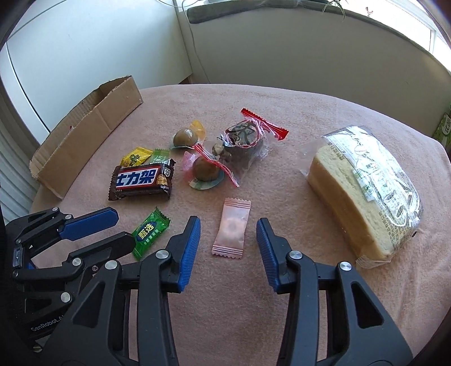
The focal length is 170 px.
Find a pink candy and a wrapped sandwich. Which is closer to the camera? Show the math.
Pink candy: at (232, 228), depth ≈ 12.9 cm
Wrapped sandwich: at (364, 186), depth ≈ 9.5 cm
Depths: 9.5 < 12.9
Answer: wrapped sandwich
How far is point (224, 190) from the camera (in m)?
0.153
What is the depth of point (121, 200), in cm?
16.1
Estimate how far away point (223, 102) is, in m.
0.239
